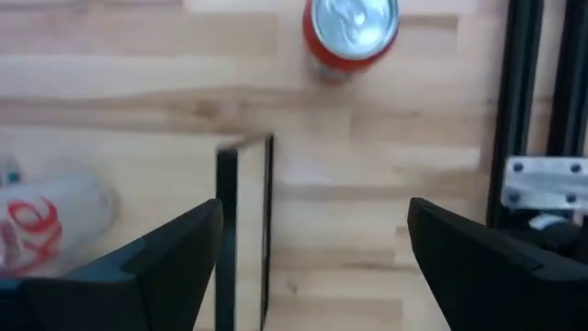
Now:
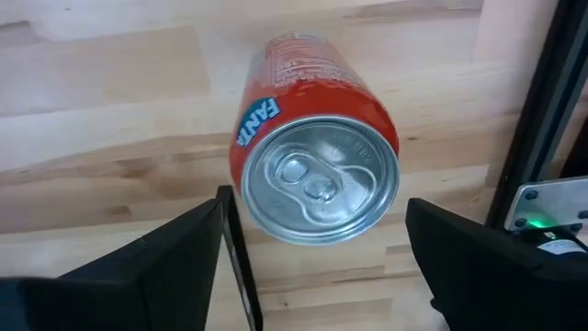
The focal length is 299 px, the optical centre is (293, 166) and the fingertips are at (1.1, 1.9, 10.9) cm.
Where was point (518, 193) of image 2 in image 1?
[506, 166]
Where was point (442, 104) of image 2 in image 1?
[438, 88]
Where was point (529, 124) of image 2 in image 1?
[504, 107]
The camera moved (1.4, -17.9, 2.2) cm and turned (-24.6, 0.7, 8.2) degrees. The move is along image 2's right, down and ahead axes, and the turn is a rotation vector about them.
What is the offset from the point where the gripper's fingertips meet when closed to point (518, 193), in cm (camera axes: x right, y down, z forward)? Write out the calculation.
Match in image 1: (506, 166)
Lens distortion: small
Without the rotation = (506, 166) rotated by (24.6, -0.7, -8.2) degrees = (514, -6)
Parallax in y = -6 - 193 = -199 px
Pixels from centre = -6 - 166 = -172 px
Depth = (focal length * move down - pixels from centre * move ahead) / parallax = (299 * (-17.9) - (-172) * 2.2) / (-199) = (-5352.1 - (-378.4)) / (-199) = -4973.7 / (-199) = 25.0 cm
Right of the camera ~ 19.1 cm
Down from the camera ~ 2.3 cm
From the fingertips = (right, down, depth) - fingertips = (19.1, 2.3, 25.0) - (1.1, 1.9, 10.9) = (18.0, 0.4, 14.1) cm
Between the fingers? no
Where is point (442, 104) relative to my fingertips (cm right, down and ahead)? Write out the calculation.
Match in image 1: (438, 88)
Lens distortion: small
Without the rotation = (438, 88) rotated by (24.6, -0.7, -8.2) degrees = (445, -105)
Parallax in y = -105 - 104 = -209 px
Pixels from centre = -105 - 166 = -271 px
Depth = (focal length * move down - pixels from centre * move ahead) / parallax = (299 * (-17.9) - (-271) * 2.2) / (-209) = (-5352.1 - (-596.2)) / (-209) = -4755.9 / (-209) = 22.8 cm
Right of the camera = (x - centre x) * depth / focal length = (442 - 293) * 22.8 / 299 = 11.4 cm
Down from the camera = (y - centre y) * depth / focal length = (104 - 166) * 22.8 / 299 = -4.7 cm
From the fingertips = (right, down, depth) - fingertips = (11.4, -4.7, 22.8) - (1.1, 1.9, 10.9) = (10.3, -6.6, 11.9) cm
Between the fingers? no
